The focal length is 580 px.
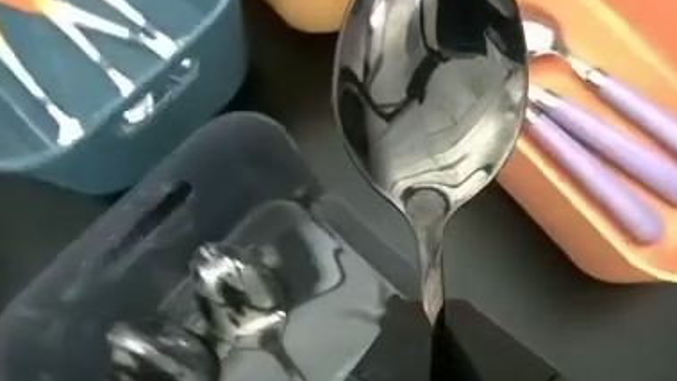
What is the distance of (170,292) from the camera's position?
28.2 cm

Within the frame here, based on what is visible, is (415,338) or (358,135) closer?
(415,338)

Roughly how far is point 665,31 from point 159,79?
10.01 inches

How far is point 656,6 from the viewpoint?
0.965 ft

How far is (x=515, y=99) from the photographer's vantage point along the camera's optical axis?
0.363 ft

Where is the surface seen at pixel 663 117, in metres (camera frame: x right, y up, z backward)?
(0.166, 0.037, -0.286)

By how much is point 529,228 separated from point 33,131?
275 mm

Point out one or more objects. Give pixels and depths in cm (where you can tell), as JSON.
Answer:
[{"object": "silver spoon", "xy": [434, 59], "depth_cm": 11.1}, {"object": "clear bin", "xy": [70, 317]}]

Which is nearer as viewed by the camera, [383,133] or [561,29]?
[383,133]

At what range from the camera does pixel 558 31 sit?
31.7cm

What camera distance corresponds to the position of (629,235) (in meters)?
0.276

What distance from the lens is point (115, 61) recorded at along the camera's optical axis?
347 millimetres

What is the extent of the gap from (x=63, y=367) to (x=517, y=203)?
226 mm

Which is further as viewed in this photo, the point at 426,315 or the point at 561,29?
the point at 561,29

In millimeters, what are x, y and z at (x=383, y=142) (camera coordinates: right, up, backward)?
(9, 9, -110)

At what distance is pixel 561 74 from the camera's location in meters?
0.310

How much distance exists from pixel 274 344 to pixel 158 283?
6.2 cm

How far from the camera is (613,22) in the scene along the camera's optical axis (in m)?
0.317
